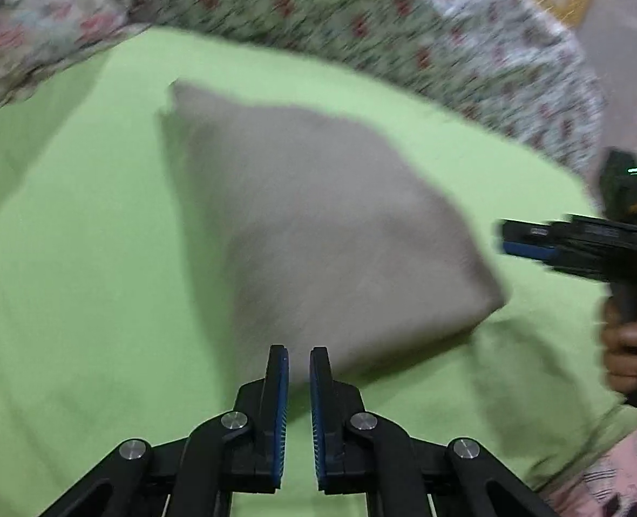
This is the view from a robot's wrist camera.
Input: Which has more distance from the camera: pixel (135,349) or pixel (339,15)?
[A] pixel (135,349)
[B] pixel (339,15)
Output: [B] pixel (339,15)
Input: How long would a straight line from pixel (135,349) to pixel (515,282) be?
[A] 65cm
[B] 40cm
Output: [B] 40cm
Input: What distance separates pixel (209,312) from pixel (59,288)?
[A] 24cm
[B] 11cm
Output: [B] 11cm
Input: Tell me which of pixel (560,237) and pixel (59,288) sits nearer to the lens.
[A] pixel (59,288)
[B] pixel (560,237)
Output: [A] pixel (59,288)
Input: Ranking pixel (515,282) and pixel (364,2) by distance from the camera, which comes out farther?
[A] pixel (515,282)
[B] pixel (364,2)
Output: [B] pixel (364,2)
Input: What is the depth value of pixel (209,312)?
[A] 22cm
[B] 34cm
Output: [A] 22cm
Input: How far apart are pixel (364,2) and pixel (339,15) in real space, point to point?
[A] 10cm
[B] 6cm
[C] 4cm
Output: [B] 6cm
